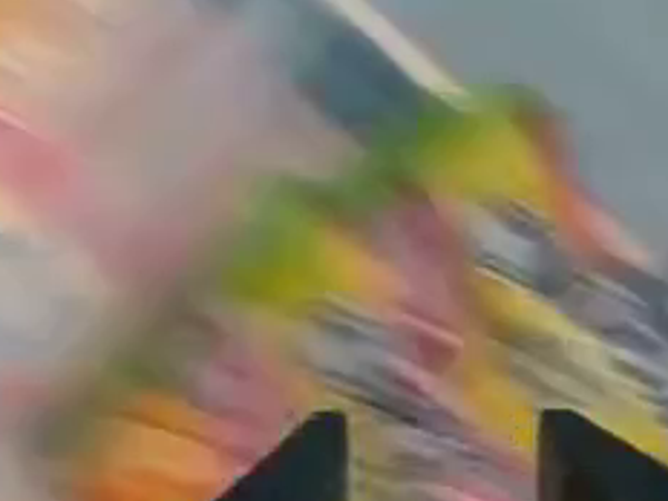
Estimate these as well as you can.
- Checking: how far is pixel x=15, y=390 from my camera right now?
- Roughly 259 millimetres from the viewpoint.
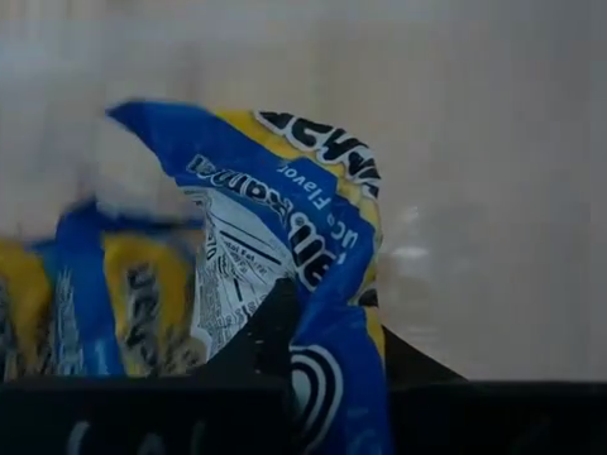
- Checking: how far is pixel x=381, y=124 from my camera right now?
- Roughly 250 millimetres from the viewpoint.
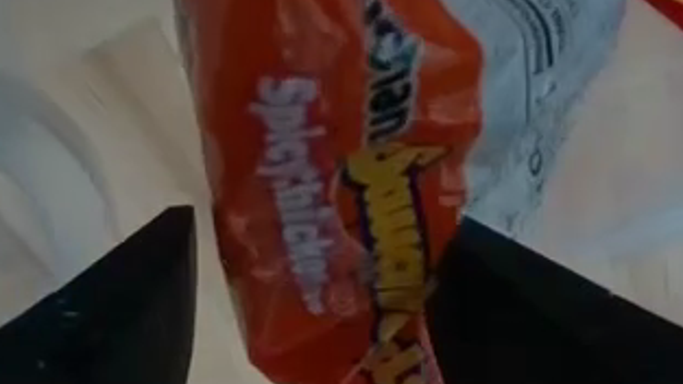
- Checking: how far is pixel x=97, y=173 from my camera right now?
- Roughly 288 millimetres from the viewpoint.
